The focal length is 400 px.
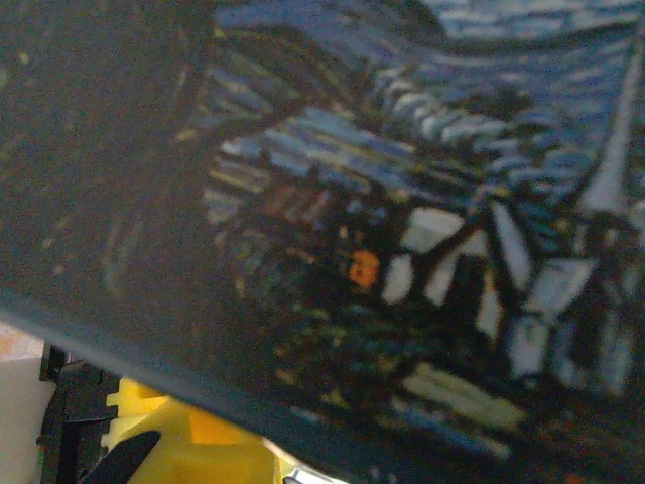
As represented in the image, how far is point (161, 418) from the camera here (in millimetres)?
65

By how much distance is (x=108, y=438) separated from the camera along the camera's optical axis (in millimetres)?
119

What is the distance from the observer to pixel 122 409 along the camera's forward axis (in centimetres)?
11.9

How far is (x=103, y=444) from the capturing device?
12.1 cm

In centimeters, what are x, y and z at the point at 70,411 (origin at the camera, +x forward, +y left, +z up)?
(12.7, 8.4, -5.7)

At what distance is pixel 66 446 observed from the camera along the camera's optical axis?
12.5 centimetres

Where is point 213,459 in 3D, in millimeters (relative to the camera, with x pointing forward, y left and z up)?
(57, 17, -32)

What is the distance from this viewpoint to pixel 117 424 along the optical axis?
11.9 cm

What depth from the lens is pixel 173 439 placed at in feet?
0.200

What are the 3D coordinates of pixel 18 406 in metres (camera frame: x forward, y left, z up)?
(0.137, 0.108, -0.059)

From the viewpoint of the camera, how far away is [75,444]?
126 millimetres

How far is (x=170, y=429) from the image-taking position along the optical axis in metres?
0.062

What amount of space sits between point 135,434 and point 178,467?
12mm
